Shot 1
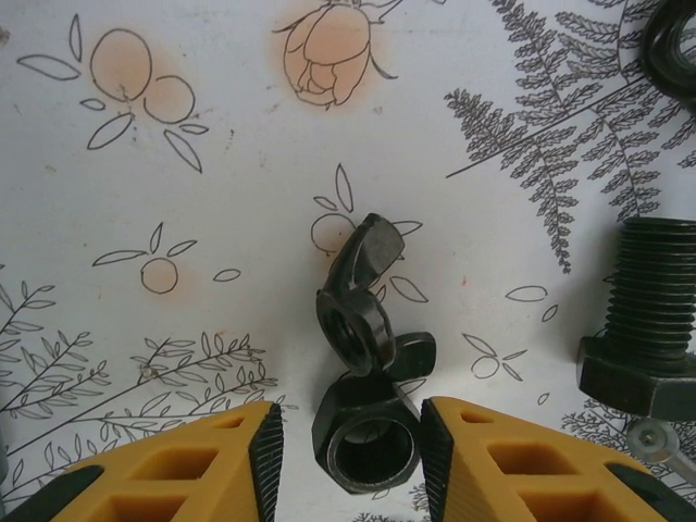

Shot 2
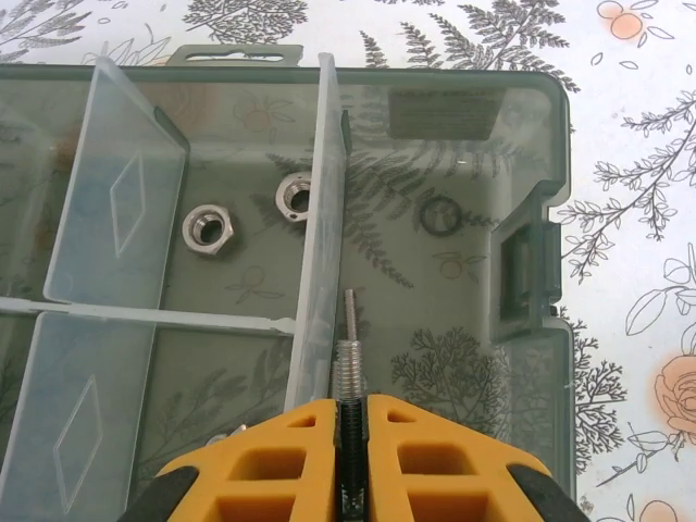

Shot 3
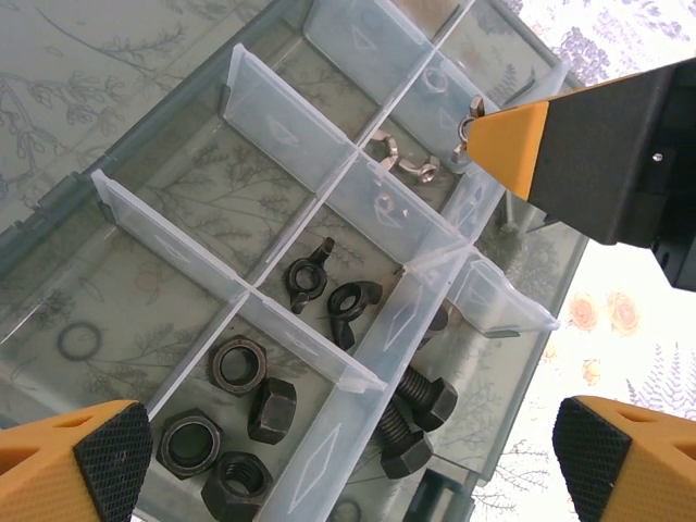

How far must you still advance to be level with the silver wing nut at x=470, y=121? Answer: Close to 0.134 meters.
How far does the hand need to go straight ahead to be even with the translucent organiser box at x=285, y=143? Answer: Close to 0.137 meters.
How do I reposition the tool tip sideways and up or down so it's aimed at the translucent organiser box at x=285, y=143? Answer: I'd say 0.031 meters to the left and 0.036 meters up.
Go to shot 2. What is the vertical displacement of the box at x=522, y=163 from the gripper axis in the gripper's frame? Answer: About 0.040 meters up.
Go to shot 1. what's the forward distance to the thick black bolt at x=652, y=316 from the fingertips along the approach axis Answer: 0.005 meters along the approach axis.
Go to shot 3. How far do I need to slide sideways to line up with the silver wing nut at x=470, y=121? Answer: Approximately 0.055 meters to the right.
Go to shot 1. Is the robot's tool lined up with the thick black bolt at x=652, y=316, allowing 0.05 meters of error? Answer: No.
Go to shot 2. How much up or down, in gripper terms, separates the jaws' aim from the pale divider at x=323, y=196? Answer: Jog 0.039 meters up.
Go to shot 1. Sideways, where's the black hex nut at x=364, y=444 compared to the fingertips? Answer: Maybe 0.003 meters to the right.
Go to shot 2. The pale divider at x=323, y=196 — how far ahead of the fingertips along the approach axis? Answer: Around 0.040 meters forward.
